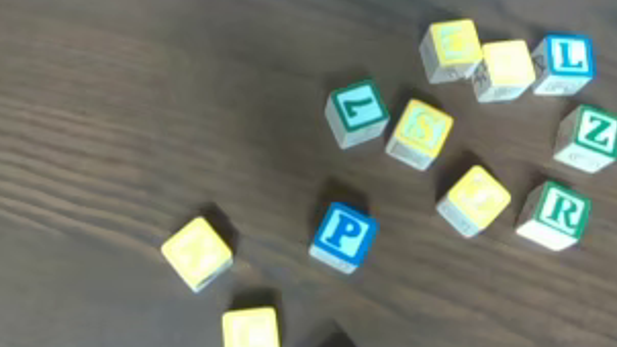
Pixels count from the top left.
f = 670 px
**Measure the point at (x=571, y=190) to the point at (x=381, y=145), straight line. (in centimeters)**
12.1 centimeters.

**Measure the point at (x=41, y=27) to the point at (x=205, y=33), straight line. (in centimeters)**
11.3 centimeters.

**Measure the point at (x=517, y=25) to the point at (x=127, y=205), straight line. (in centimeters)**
30.2 centimeters.

